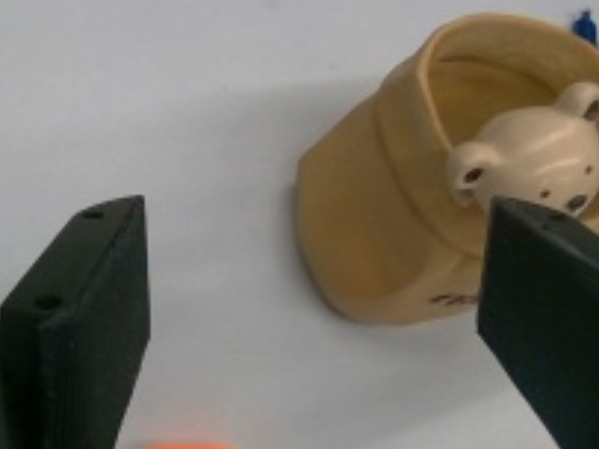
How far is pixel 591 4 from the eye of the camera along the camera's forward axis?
1.119ft

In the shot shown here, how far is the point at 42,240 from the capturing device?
0.616 feet

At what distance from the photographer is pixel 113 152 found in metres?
0.208

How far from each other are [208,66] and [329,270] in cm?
9.2

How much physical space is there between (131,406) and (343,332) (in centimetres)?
7.2

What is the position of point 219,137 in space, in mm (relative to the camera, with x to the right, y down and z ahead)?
(-28, -30, 225)

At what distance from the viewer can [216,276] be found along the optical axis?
20.3cm

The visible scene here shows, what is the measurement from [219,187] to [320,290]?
0.048 meters

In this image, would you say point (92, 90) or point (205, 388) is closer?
point (205, 388)

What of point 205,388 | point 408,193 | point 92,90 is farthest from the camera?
point 92,90

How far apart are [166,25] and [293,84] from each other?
0.170 feet

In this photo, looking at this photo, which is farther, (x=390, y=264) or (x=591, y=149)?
(x=390, y=264)

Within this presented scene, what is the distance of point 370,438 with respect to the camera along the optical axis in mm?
200

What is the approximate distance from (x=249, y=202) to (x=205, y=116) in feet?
0.116

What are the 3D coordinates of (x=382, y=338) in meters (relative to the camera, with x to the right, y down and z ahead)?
(0.027, 0.038, 0.216)

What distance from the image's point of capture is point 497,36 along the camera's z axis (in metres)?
0.187

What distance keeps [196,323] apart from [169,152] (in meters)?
0.060

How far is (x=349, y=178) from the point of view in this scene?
18.5 centimetres

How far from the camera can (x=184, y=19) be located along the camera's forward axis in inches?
9.46

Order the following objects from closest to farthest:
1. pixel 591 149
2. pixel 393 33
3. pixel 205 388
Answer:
1. pixel 591 149
2. pixel 205 388
3. pixel 393 33

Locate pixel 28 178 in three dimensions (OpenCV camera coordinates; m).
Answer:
(-0.084, -0.014, 0.194)

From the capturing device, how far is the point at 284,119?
0.781 feet

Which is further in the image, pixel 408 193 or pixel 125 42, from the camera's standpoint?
pixel 125 42
